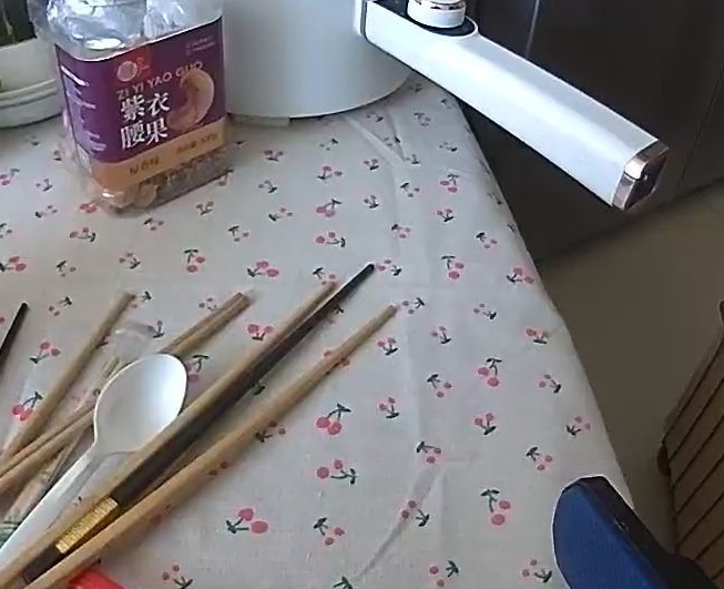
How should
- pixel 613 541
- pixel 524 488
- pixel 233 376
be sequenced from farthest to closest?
pixel 233 376 → pixel 524 488 → pixel 613 541

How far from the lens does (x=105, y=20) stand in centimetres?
31.8

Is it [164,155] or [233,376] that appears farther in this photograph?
[164,155]

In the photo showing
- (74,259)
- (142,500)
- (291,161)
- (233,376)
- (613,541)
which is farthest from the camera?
(291,161)

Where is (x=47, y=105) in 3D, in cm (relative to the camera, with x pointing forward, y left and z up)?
(44.0, 22.3, 13.7)

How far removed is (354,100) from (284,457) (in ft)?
0.890

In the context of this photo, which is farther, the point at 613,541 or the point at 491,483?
the point at 491,483

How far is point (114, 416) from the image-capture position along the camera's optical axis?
0.294 m

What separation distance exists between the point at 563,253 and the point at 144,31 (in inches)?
26.03

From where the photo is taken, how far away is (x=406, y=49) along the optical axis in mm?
393

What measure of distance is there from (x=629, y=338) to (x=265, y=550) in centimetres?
63.2

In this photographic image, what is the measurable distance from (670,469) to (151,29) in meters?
0.598

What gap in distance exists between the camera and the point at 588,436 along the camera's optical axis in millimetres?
320

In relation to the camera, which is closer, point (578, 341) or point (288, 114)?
point (288, 114)

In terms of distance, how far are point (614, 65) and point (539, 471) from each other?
47.6 cm

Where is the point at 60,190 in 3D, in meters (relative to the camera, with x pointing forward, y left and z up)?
(0.411, 0.195, 0.069)

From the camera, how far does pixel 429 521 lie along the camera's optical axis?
285 mm

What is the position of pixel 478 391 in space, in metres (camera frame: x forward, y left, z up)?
(0.337, -0.059, -0.048)

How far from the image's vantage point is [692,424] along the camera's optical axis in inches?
22.89

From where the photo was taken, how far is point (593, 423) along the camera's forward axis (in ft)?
1.073

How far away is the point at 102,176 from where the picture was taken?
0.378m

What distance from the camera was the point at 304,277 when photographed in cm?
38.1

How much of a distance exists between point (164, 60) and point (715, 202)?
94.6 cm
